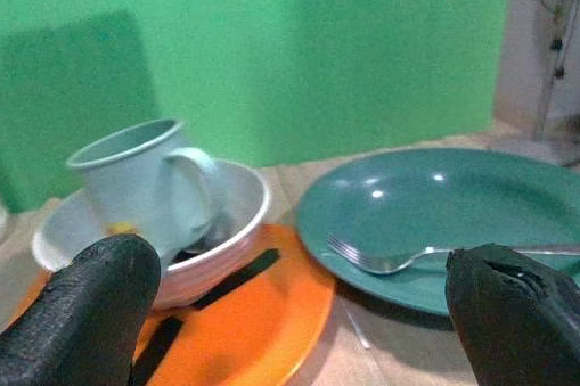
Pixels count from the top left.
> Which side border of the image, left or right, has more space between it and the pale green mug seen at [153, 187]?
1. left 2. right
2
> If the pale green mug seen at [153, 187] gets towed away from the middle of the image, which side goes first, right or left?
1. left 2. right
1
